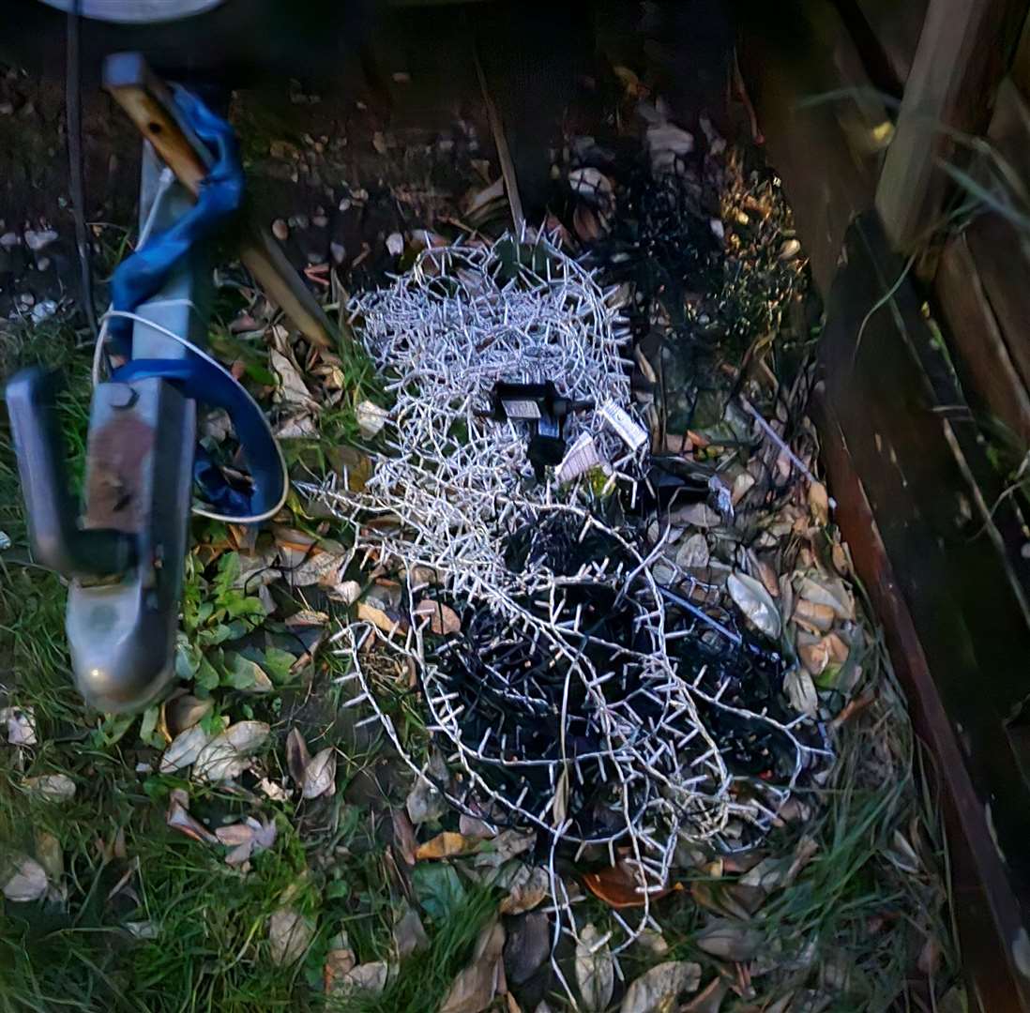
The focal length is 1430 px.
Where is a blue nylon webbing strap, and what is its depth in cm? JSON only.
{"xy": [195, 366], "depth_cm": 117.2}
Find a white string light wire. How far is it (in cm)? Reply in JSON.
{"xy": [465, 540], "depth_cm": 138.5}
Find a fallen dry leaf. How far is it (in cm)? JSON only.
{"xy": [621, 887], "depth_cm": 126.4}
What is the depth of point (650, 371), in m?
1.49
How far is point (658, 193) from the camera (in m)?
1.56
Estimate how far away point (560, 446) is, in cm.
141.7
